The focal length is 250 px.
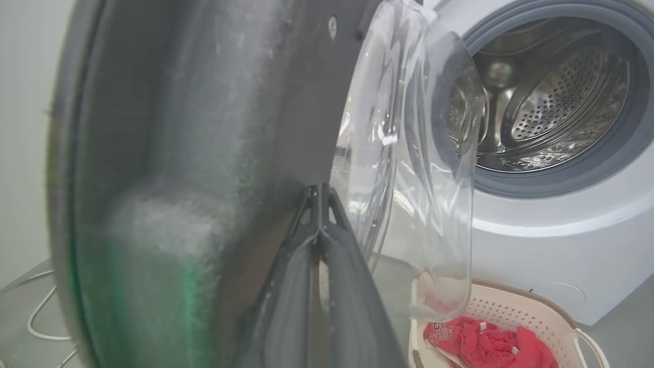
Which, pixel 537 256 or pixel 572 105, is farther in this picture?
pixel 572 105

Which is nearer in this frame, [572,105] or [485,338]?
[485,338]

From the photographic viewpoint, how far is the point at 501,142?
2.587ft

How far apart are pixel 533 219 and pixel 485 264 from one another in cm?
15.1

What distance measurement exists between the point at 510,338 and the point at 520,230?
219 mm

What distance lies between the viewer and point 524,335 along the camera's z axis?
0.481 metres

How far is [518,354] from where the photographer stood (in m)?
0.444

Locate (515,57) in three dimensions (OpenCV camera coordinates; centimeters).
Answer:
(52.6, -32.6, 66.9)

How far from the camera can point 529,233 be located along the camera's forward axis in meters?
0.490

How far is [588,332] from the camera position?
545mm

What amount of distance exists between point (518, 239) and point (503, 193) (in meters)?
0.107

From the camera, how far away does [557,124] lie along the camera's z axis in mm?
688

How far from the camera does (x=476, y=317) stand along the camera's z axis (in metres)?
0.546

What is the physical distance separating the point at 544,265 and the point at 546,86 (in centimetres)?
49.2

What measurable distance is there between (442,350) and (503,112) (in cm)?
67.3

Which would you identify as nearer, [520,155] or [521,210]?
[521,210]

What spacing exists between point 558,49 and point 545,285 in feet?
1.941

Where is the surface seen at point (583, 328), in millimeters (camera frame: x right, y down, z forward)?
(620, 368, 553)

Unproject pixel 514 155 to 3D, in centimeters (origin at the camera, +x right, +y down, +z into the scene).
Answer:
(58.9, -6.4, 76.4)

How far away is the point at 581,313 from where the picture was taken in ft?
1.737

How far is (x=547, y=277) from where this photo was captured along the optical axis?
518 mm
